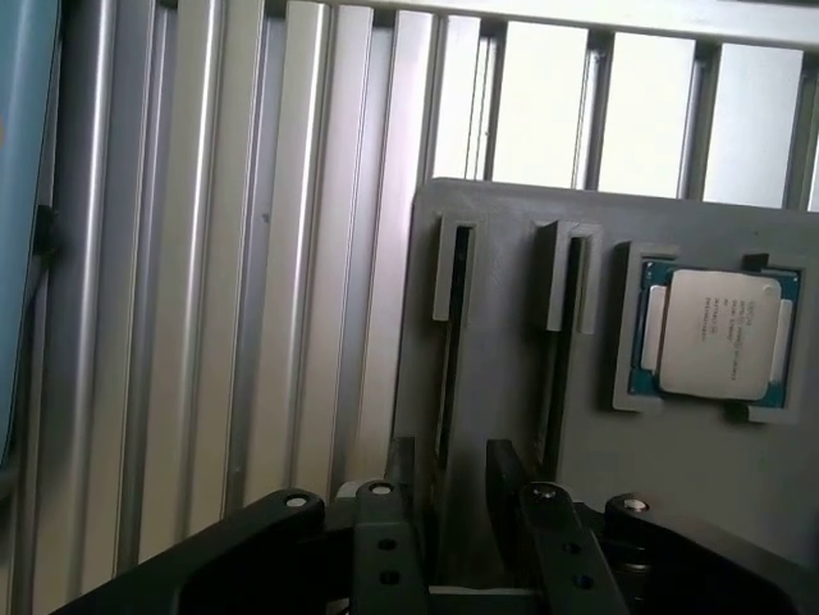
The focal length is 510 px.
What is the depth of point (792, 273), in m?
0.171
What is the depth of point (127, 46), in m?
0.188
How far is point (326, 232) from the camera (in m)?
0.191
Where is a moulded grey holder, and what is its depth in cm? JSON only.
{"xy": [518, 326], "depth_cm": 18.2}
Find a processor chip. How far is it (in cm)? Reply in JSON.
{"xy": [721, 313], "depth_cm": 16.7}
